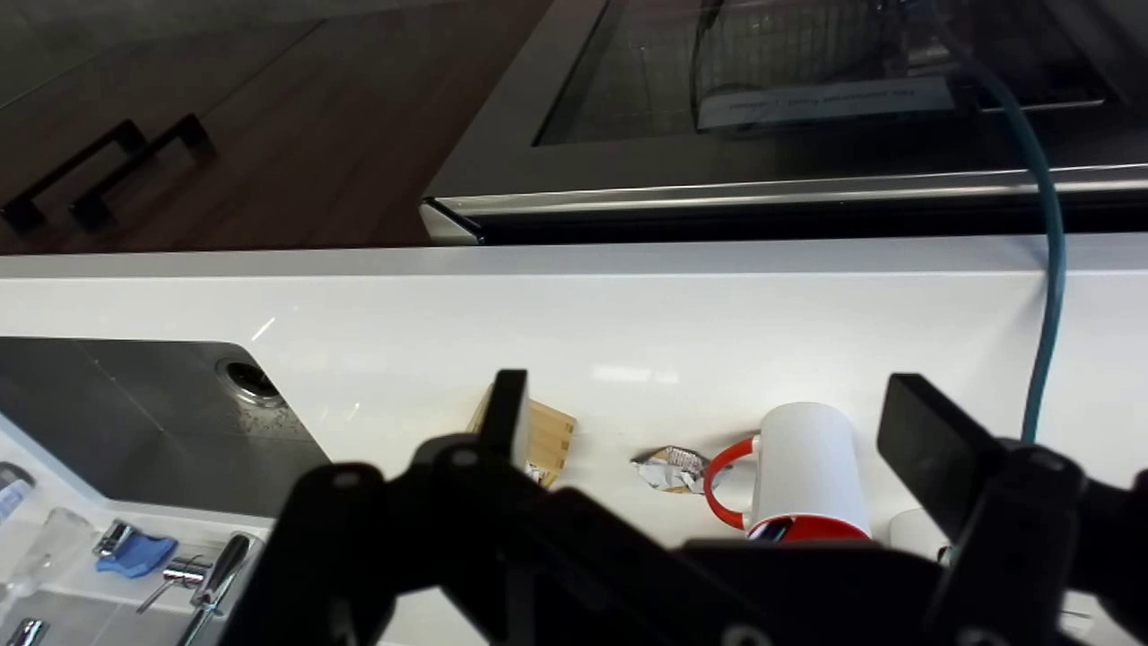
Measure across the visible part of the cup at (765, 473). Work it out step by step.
Physical span ≈ 12.6 cm
Edge pixels: (705, 475), (858, 470)
Span in pixels = √((858 - 705)² + (475 - 470)²) = 153 px
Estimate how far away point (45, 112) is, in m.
1.078
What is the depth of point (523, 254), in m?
0.530
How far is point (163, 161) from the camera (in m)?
0.832
